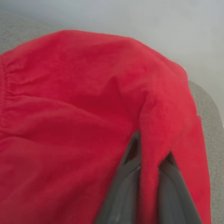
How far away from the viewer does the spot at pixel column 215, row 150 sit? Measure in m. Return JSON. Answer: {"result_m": 0.228}
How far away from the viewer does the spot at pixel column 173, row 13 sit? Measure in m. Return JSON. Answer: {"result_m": 0.350}
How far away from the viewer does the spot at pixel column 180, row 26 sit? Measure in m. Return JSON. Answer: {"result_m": 0.364}
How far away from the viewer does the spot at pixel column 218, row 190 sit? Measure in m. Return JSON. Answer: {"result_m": 0.206}
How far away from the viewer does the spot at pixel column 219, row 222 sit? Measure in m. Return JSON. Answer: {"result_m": 0.191}
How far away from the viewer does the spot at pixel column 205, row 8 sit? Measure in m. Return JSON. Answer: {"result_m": 0.321}
